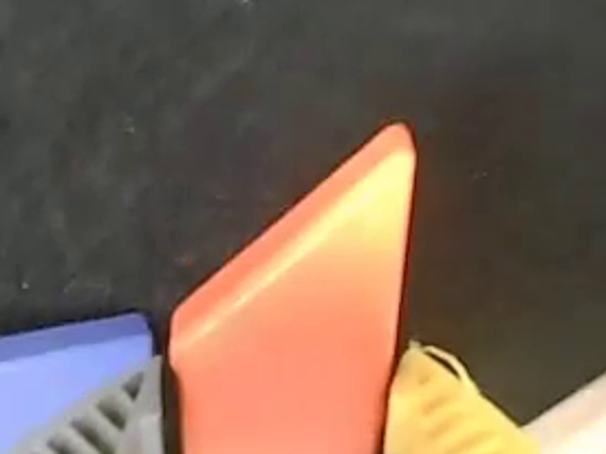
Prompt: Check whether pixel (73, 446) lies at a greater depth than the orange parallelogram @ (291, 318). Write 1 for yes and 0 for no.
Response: 0

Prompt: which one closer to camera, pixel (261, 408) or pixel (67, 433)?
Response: Pixel (67, 433).

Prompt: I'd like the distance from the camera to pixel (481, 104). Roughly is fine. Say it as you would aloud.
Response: One hundred forty-two millimetres.

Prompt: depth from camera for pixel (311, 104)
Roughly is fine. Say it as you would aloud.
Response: One hundred forty-one millimetres.

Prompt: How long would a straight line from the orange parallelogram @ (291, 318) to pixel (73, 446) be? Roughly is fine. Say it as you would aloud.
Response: Thirty-eight millimetres.

